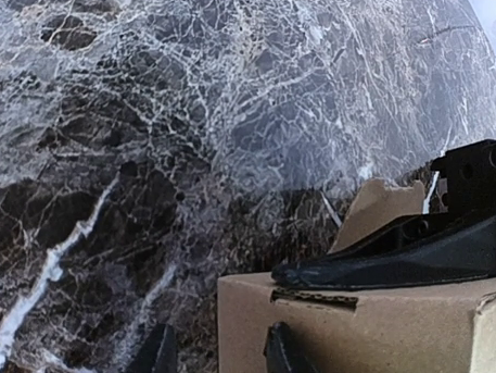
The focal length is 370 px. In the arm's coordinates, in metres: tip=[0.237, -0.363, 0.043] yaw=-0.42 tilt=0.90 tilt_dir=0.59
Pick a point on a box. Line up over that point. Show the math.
Box: pixel (456, 342)
Where the gripper would land: (176, 323)
Error right in the picture ~ 0.014 m
Error up in the picture ~ 0.003 m
Picture right, in the arm's axes = (cos(yaw), sin(yaw)) = (cos(-0.42), sin(-0.42)) = (0.913, -0.408)
Picture up, in the arm's axes = (-sin(yaw), cos(yaw)) = (0.408, 0.913)
Move = error right * picture right + error up * picture up = 0.014 * (0.913, -0.408) + 0.003 * (0.408, 0.913) = (0.014, -0.003) m
Target = tip + move = (0.237, -0.363) + (0.014, -0.003) = (0.251, -0.366) m
Length of the move = sqrt(0.014**2 + (-0.003)**2) = 0.014 m
Lined up before moving (within 0.02 m)? 0.014 < 0.02, so yes
